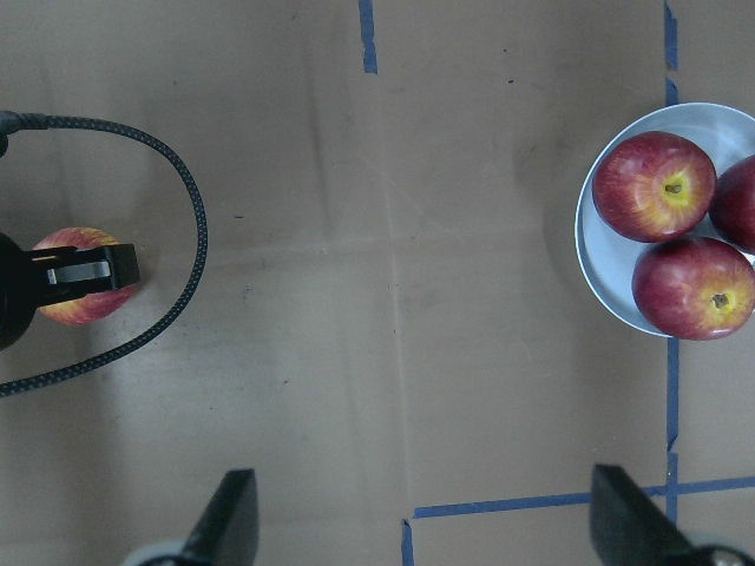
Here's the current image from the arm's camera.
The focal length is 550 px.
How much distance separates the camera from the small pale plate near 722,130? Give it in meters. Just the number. 0.42
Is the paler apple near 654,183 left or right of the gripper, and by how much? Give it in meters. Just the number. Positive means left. -0.17
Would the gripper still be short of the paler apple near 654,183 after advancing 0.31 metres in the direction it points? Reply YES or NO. NO.
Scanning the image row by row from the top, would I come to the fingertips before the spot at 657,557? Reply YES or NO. YES.
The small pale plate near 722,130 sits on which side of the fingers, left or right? right
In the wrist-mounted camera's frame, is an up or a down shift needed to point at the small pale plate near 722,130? up
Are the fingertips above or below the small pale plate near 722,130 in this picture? Below.
